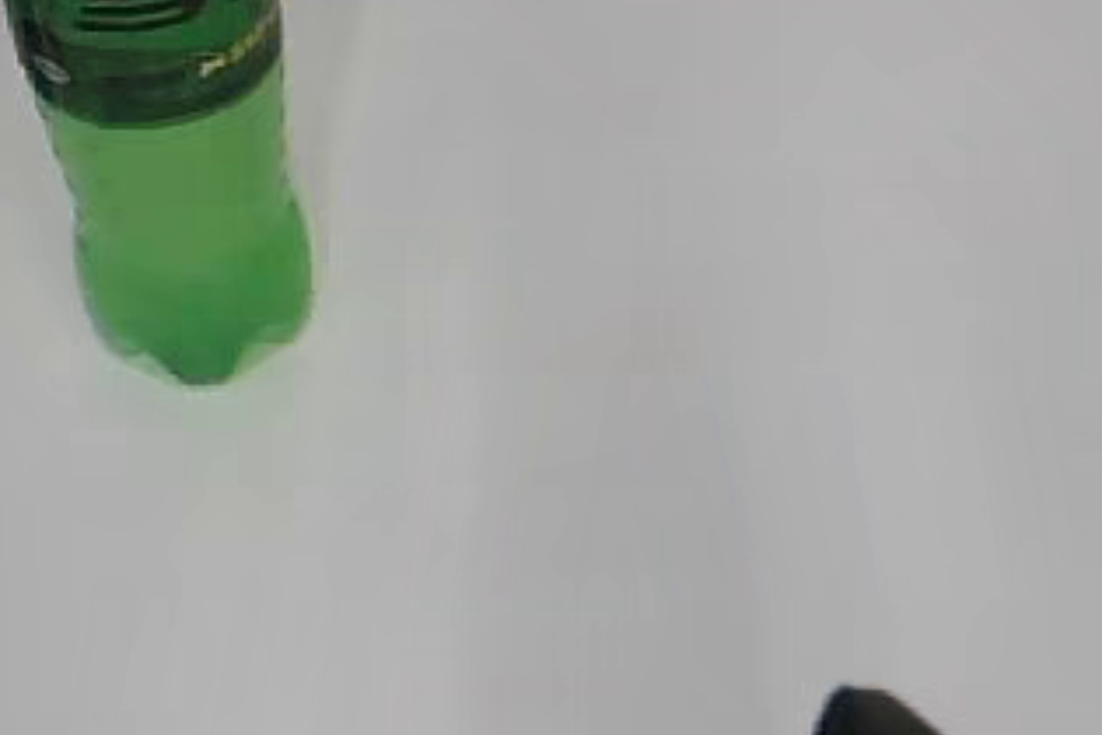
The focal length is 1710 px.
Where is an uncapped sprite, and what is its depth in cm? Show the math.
Position in the image: (145, 36)
Endpoints: (20, 51), (281, 22)
Size in the image = sqrt((281 - 20)**2 + (51 - 22)**2) = 263 px
Real size ~ 5.5 cm
Depth = focal length * real size / size in the image = 1710 * 5.5 / 263 = 35.8 cm
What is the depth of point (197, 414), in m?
0.431
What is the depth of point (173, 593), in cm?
39.9
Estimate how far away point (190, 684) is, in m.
0.384
